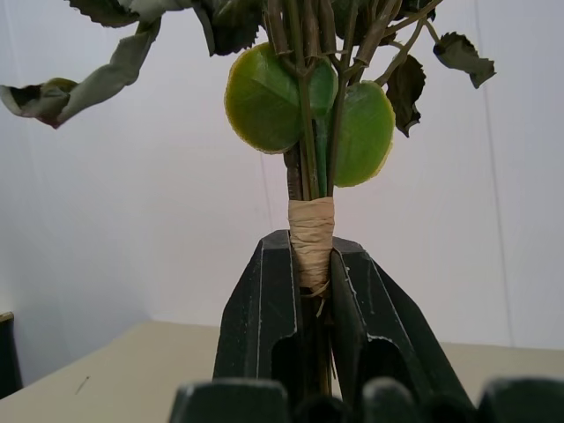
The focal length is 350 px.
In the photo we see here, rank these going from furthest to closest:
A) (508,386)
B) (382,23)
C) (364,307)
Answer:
1. (382,23)
2. (364,307)
3. (508,386)

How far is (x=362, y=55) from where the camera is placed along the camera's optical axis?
89 millimetres

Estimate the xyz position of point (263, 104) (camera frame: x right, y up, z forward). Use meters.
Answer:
(-0.003, 0.025, 0.082)

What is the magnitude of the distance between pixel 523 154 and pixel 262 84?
530 millimetres

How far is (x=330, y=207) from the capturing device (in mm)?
84

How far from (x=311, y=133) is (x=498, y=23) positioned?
0.536 meters

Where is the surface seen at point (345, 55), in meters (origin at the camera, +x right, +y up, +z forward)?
(0.017, 0.039, 0.086)

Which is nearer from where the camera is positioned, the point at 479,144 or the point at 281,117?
the point at 281,117

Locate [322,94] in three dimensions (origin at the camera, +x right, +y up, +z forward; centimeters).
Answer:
(1.1, 2.8, 8.4)

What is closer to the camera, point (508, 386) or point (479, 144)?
point (508, 386)

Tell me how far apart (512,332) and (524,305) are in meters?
0.047

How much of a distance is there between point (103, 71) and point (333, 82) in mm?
62

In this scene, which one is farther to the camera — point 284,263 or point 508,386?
point 284,263

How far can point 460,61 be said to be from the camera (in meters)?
0.115

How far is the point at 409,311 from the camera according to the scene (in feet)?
0.215

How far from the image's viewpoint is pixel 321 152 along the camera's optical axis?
8.4cm

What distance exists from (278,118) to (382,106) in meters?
0.028

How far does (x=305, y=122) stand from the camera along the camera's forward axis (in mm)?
84

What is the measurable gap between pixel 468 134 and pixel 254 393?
0.557m

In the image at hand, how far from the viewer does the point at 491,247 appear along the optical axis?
20.17 inches

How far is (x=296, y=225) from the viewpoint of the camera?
0.084 m

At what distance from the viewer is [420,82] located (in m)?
0.116

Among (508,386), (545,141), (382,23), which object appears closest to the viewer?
(508,386)
